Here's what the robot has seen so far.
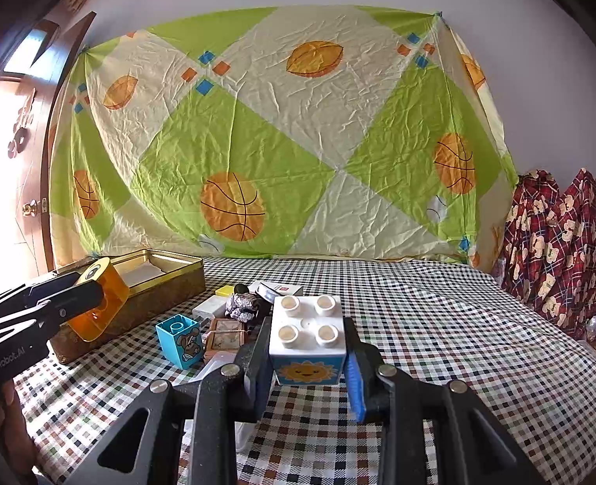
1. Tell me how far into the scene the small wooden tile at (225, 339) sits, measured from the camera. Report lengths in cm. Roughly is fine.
22 cm.
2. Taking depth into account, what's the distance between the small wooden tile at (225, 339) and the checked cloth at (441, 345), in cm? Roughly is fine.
23 cm.
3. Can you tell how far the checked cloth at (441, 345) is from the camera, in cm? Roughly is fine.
22 cm.
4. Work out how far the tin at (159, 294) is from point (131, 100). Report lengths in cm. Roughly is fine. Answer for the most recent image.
58 cm.
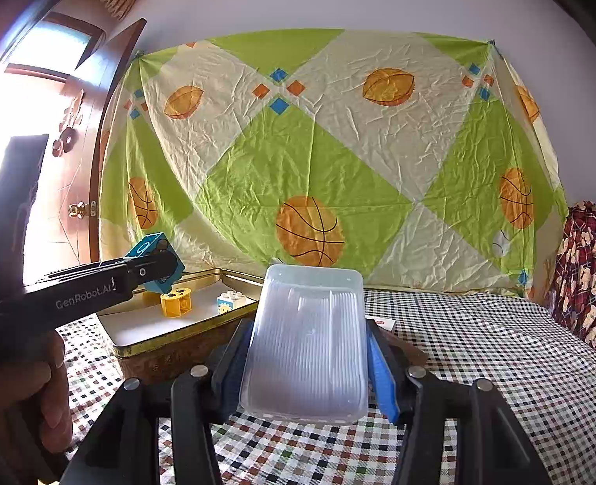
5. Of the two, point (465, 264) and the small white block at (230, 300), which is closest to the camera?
The small white block at (230, 300).
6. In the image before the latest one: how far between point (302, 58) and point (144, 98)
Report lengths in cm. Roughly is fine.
43 cm.
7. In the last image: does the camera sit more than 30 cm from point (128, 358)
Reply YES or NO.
NO.
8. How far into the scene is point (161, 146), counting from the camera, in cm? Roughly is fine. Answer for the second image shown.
61 cm.
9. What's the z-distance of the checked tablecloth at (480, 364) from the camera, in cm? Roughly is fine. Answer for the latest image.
21 cm.
